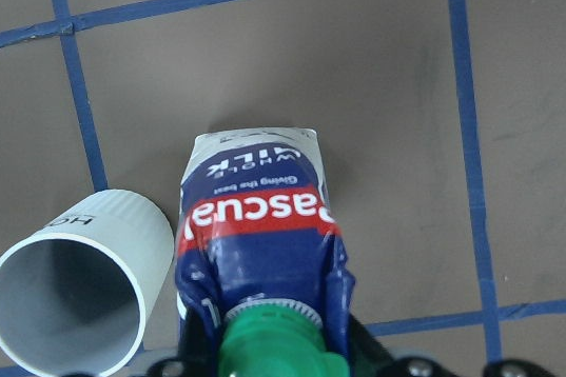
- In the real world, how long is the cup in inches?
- 4.5 inches
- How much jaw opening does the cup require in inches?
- 3.1 inches
